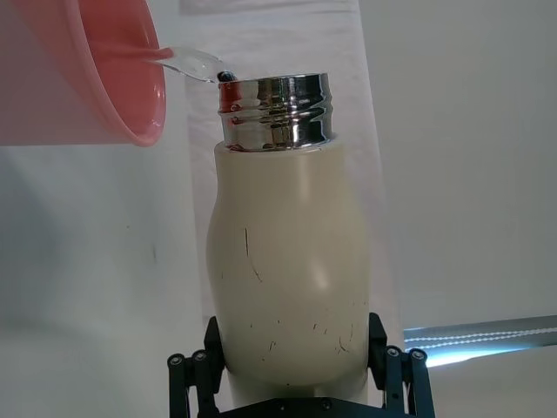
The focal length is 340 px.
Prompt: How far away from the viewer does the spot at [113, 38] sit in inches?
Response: That's 5.5 inches.

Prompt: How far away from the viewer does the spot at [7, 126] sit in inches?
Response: That's 4.2 inches.

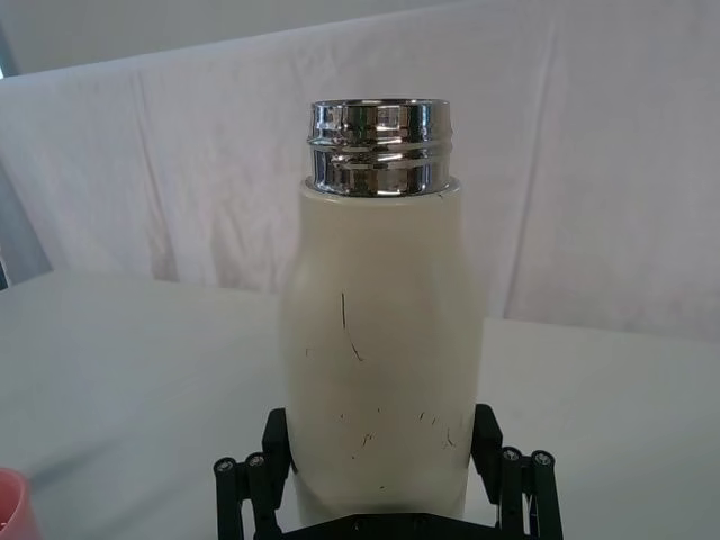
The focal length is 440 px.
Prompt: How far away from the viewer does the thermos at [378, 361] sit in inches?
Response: That's 4.9 inches.

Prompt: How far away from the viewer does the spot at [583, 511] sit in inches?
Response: That's 9.8 inches.

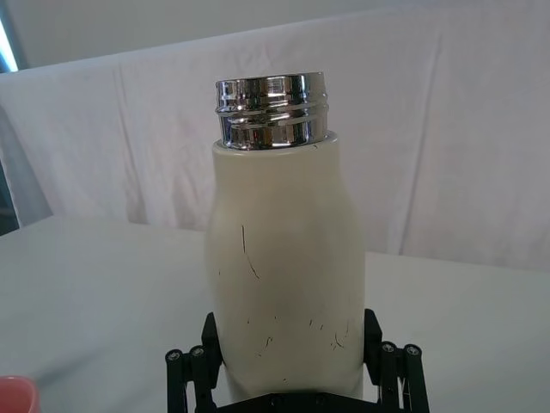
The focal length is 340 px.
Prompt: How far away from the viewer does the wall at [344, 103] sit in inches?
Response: That's 18.3 inches.

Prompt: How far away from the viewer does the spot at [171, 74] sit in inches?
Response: That's 22.5 inches.

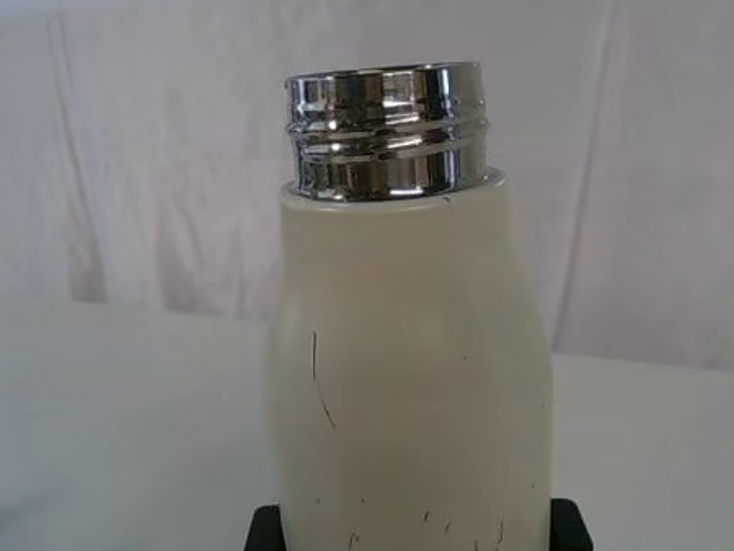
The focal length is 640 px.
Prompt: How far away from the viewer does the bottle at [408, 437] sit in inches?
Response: That's 5.0 inches.

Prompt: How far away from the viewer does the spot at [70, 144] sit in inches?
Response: That's 27.9 inches.

